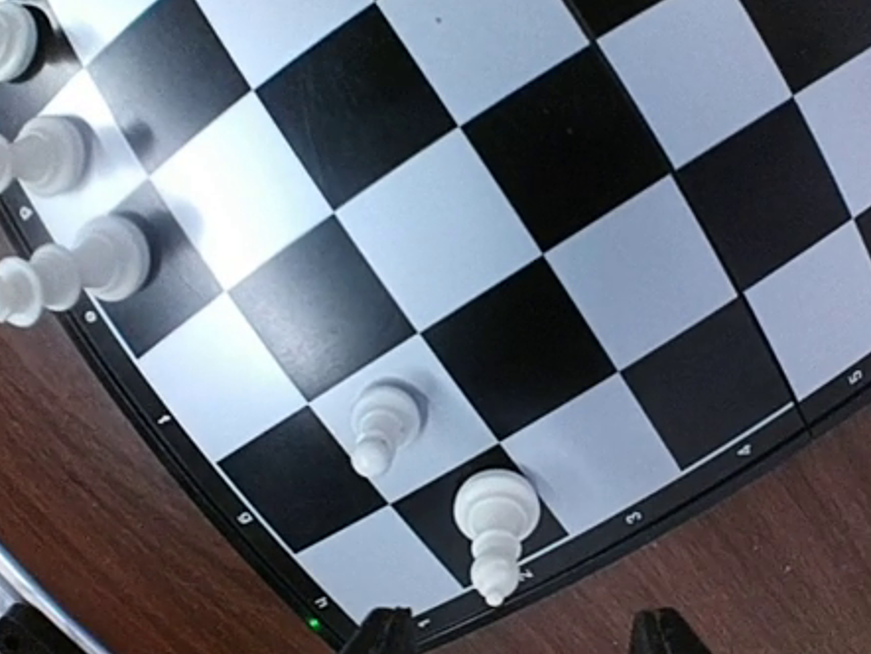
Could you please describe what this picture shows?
A few white chess pieces stand near the edges of a black and white chessboard resting on a brown wood-grain surface.
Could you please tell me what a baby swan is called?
A cygnet
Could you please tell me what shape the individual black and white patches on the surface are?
Square
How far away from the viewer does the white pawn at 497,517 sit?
0.143 m
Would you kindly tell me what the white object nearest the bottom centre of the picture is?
A white chess piece
